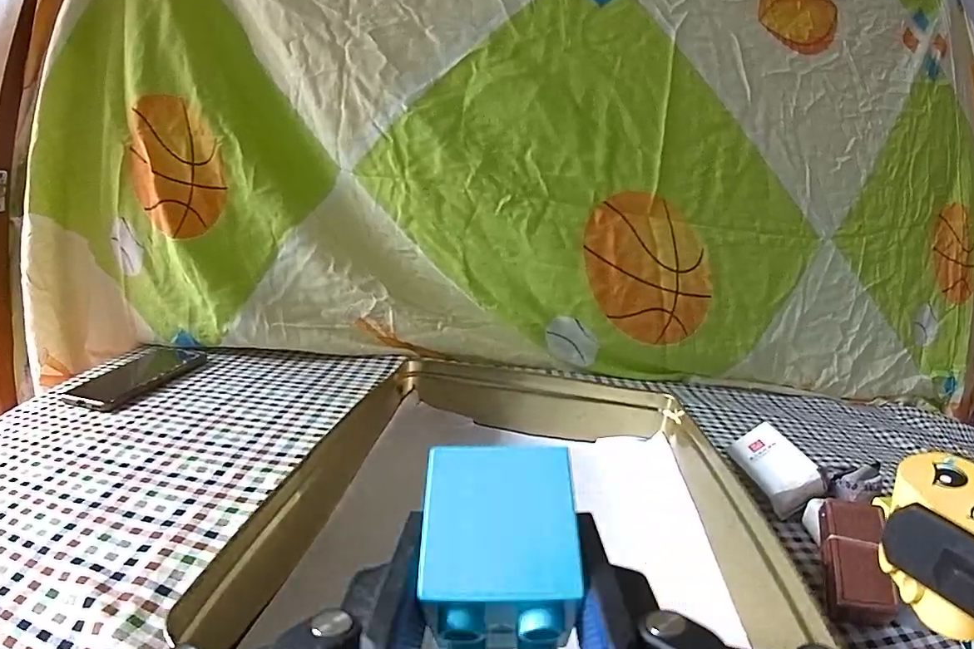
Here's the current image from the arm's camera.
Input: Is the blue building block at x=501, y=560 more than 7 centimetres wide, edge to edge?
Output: no
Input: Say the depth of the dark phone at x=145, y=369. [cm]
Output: It's 40.6 centimetres away.
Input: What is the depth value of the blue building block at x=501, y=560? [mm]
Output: 92 millimetres from the camera.
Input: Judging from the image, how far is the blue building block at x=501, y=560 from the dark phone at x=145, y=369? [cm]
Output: About 46.8 centimetres, straight-line.
